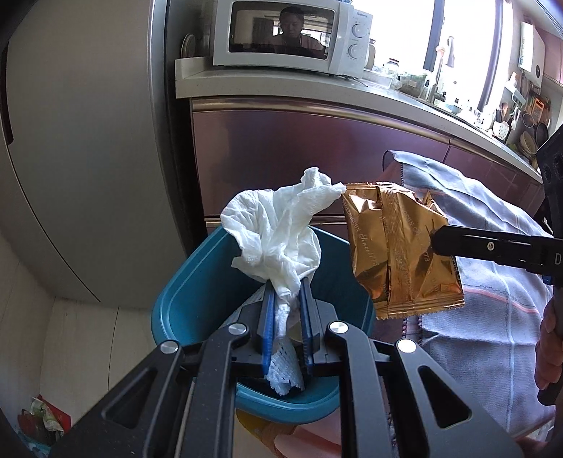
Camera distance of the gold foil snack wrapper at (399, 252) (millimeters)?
Looks like 134 millimeters.
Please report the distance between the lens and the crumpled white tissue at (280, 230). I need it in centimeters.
It's 12.9 centimeters away.
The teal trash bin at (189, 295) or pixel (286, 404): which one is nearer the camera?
Pixel (286, 404) sits closer.
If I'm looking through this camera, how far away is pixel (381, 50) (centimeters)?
It's roughly 77.2 centimeters from the lens.
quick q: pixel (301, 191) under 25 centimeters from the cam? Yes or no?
yes
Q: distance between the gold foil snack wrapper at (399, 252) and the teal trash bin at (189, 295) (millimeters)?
Roughly 199 millimeters.
